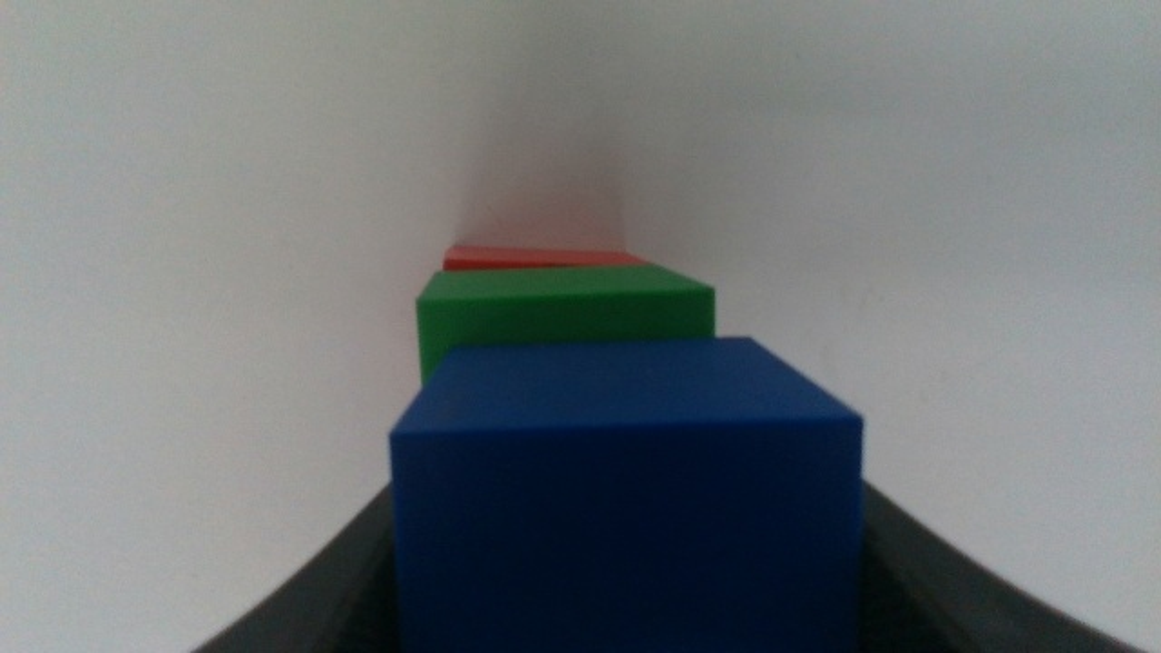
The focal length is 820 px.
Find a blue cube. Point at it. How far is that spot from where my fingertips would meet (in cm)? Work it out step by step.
Where the fingertips would meet: pixel (607, 541), depth ≈ 11.9 cm
Blue cube: pixel (626, 490), depth ≈ 9.3 cm
Ahead = object depth - fingertip depth = 9.3 - 11.9 = -2.6 cm
Right of the fingertips ≈ 0.1 cm
Down from the fingertips ≈ -1.3 cm
Total distance = sqrt(ahead^2 + right^2 + down^2) = sqrt((-2.6)^2 + 0.1^2 + (-1.3)^2) = 2.9 cm
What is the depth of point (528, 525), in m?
0.093
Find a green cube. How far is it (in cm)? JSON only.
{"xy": [559, 311], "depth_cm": 14.7}
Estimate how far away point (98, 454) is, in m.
0.226
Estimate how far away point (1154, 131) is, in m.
0.246
